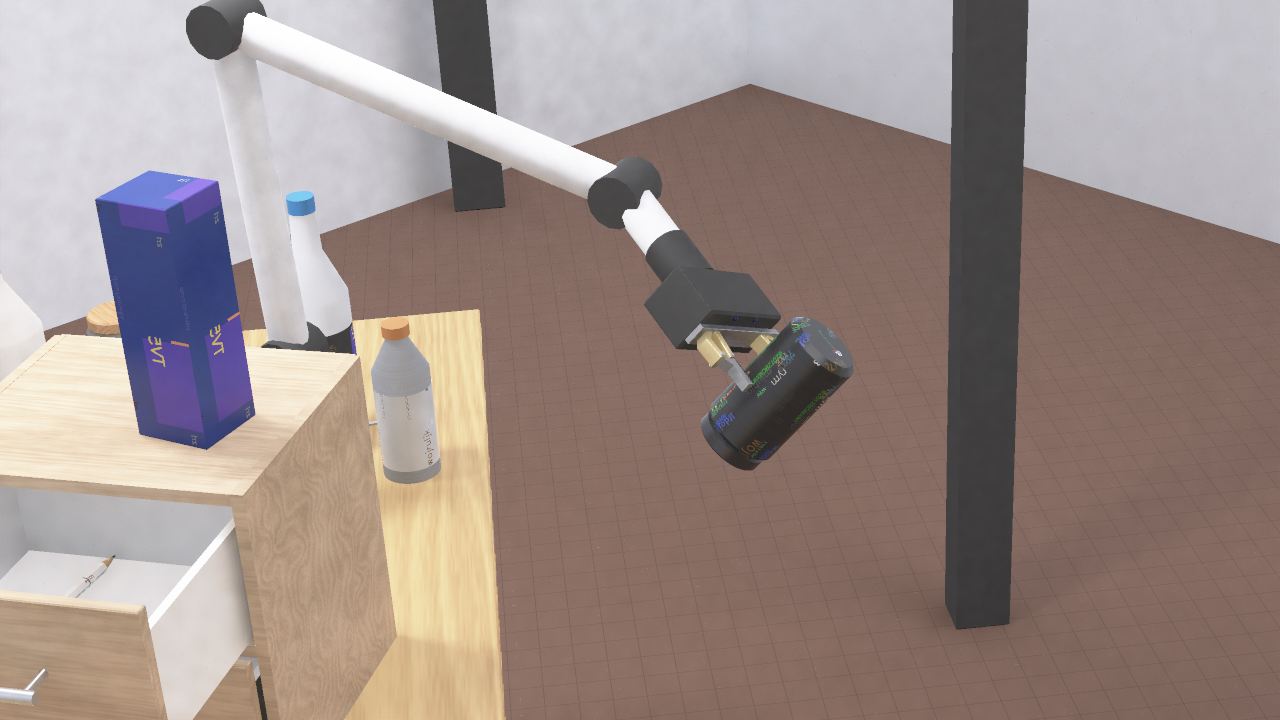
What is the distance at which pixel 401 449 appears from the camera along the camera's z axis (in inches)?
85.78

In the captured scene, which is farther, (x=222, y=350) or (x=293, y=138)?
(x=293, y=138)

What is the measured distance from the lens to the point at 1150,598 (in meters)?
3.47

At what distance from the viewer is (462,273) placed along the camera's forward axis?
4.87 m

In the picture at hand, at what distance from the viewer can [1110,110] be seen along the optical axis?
5.01 m

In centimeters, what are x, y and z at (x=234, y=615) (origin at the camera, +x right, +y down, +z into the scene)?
(-32.8, 20.6, 163.1)

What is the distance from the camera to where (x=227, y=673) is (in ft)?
5.45

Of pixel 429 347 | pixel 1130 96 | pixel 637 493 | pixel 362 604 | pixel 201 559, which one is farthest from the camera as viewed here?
pixel 1130 96

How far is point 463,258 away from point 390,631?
308.7cm

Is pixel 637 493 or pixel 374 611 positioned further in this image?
pixel 637 493

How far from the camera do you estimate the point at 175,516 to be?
174.7 cm

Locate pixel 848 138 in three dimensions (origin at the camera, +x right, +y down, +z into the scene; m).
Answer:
(0.573, -0.609, 5.550)

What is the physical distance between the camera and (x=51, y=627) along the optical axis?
1497 mm

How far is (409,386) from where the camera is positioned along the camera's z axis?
214.7 centimetres

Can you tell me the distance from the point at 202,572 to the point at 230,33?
1.876 ft

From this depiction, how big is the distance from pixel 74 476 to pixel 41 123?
3114mm

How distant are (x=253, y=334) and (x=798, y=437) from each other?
67.07 inches
